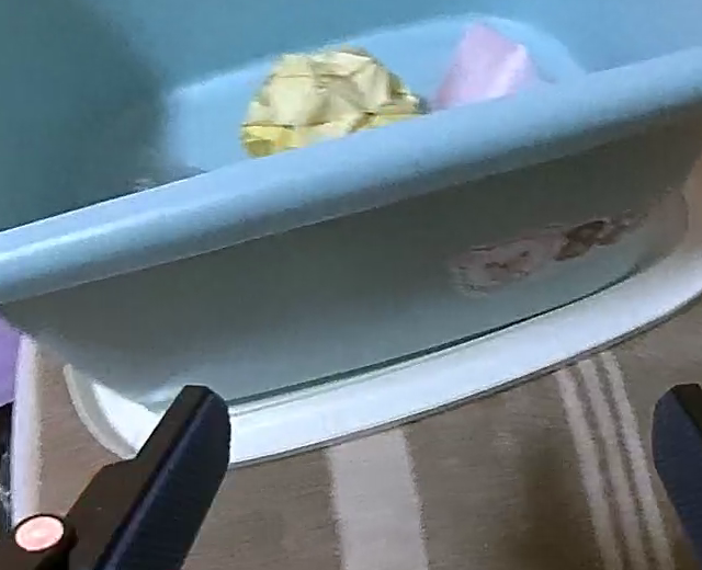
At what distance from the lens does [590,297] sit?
0.287 metres

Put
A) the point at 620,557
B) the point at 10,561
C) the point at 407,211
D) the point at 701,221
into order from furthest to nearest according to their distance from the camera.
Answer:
the point at 701,221, the point at 620,557, the point at 407,211, the point at 10,561

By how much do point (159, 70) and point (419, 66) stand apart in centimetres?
15.8

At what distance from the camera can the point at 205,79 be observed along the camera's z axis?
1.301ft

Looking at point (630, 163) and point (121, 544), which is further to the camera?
point (630, 163)

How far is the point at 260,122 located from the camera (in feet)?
0.963

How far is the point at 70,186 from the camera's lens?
0.339 metres

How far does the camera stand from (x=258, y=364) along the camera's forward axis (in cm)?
25.8

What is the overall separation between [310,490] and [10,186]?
7.34 inches

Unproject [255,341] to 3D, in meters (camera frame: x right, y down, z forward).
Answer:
(-0.034, 0.020, 0.238)

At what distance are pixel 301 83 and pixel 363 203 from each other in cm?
14.4

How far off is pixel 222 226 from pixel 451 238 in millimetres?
77

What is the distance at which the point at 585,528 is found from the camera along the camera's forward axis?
0.244 metres

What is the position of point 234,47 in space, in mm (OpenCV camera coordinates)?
(-73, -141, 385)

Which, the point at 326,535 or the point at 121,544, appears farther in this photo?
the point at 326,535

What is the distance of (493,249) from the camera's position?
0.717 feet

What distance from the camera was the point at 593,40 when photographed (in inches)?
12.85

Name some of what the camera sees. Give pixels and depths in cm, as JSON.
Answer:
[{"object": "crumpled yellow paper ball", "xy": [327, 103], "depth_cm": 28.0}, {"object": "pink paper", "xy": [486, 70], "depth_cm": 30.8}, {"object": "light blue plastic tub", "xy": [272, 158], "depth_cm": 15.7}, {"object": "white lid", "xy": [557, 344], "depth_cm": 28.0}]
